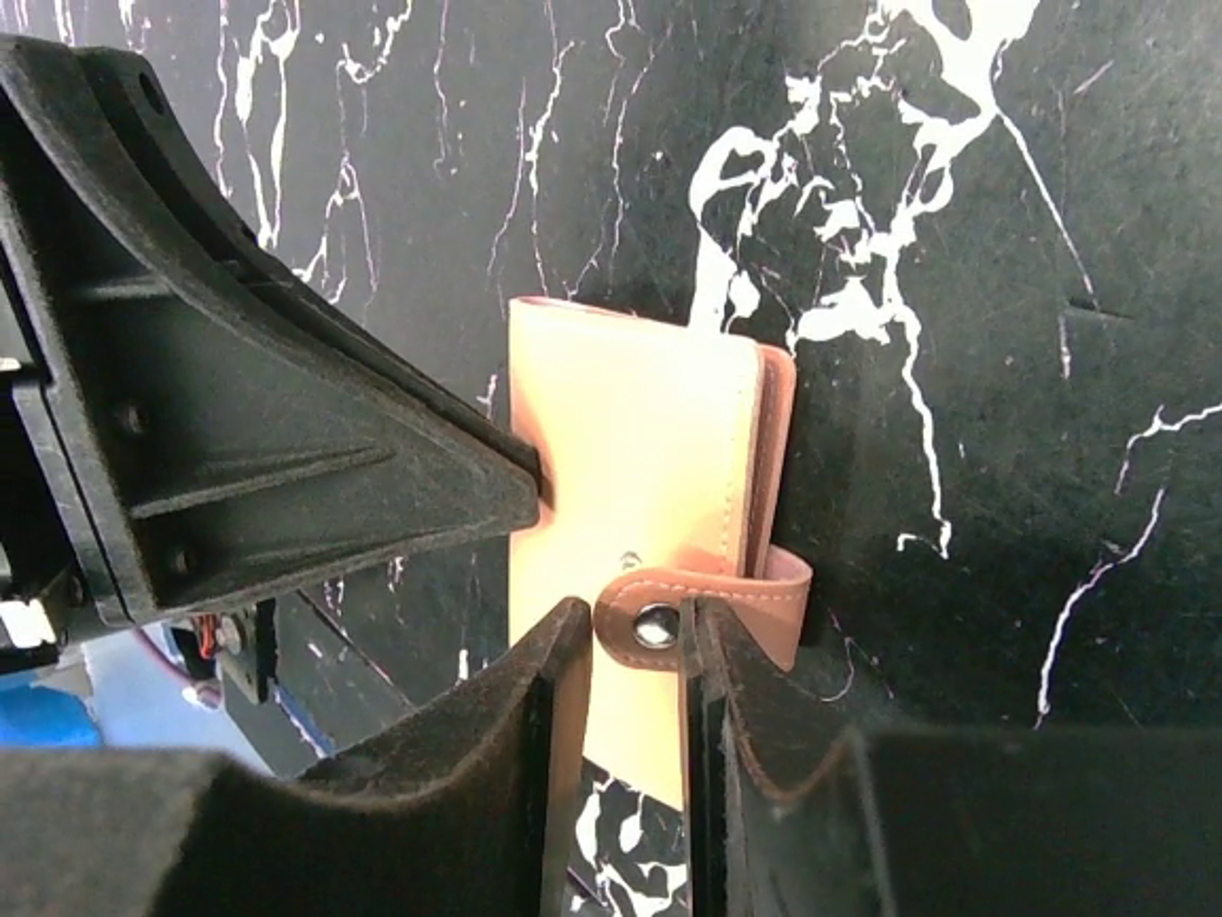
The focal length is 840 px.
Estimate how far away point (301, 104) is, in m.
0.262
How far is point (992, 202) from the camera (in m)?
0.131
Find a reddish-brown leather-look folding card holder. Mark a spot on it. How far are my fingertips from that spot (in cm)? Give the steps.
Where the fingertips would meet: pixel (633, 610), depth ~ 14.9 cm
Reddish-brown leather-look folding card holder: pixel (657, 424), depth ~ 16.9 cm
Forward = object depth - fingertip depth = 16.9 - 14.9 = 2.0 cm
Right of the fingertips ~ 0.4 cm
Down from the fingertips ~ -3.5 cm
Straight-line distance = sqrt(forward**2 + right**2 + down**2) = sqrt(2.0**2 + 0.4**2 + (-3.5)**2) = 4.1 cm
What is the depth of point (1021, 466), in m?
0.138
